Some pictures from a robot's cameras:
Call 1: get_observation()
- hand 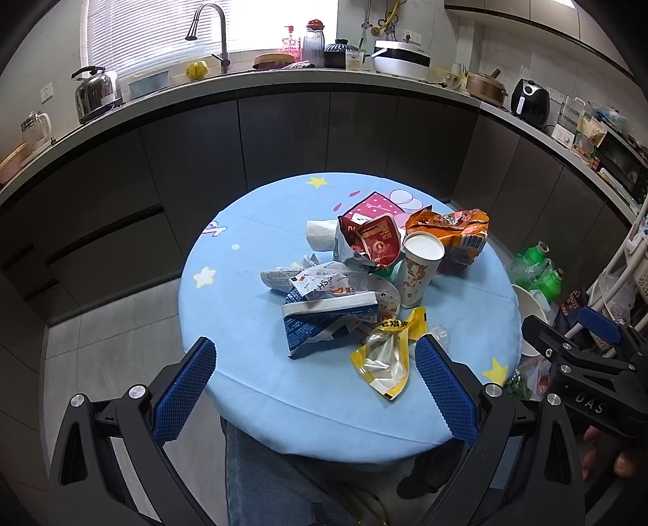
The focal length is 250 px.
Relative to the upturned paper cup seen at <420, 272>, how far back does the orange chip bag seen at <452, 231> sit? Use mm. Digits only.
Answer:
51
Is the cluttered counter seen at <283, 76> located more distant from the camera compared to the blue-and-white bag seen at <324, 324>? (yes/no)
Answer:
Yes.
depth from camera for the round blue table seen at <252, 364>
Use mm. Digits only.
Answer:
260
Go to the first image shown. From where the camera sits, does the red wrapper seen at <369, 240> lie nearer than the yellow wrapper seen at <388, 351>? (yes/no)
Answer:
No.
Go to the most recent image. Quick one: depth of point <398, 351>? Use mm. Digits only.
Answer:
258
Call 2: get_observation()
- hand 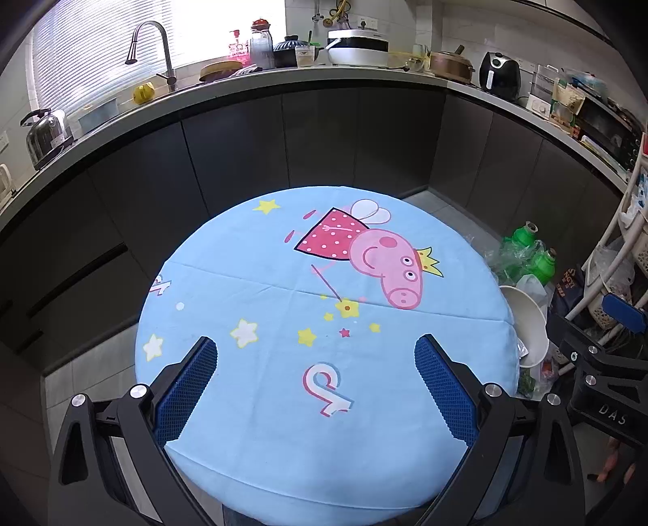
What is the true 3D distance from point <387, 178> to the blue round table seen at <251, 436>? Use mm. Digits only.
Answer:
1330
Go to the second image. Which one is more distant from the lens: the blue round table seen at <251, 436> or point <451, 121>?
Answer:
point <451, 121>
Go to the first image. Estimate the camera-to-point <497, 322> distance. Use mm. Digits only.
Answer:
300
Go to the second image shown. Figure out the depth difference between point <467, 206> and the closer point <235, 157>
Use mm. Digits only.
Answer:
584
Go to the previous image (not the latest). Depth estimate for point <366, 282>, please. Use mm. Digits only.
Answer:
274
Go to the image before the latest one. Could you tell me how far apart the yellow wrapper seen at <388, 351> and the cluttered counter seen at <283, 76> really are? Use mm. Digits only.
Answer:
846
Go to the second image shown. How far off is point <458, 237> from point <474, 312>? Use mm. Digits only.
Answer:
165
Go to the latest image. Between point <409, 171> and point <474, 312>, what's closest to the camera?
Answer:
point <474, 312>
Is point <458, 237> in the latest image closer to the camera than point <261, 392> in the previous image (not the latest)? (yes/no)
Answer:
No.
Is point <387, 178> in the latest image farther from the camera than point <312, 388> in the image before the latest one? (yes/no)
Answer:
Yes.
